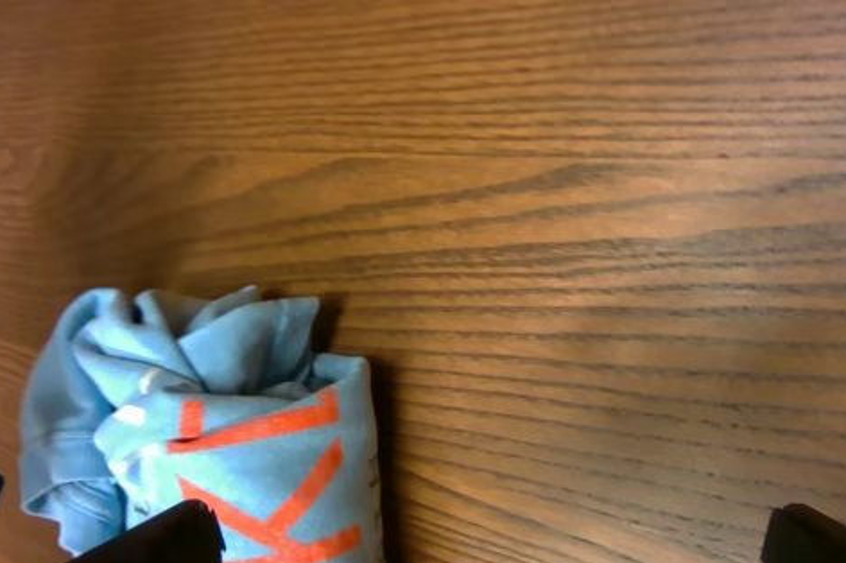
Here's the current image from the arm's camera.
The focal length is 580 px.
The gap between the jaw tips and the fabric at x=187, y=406 is about 6 inches.
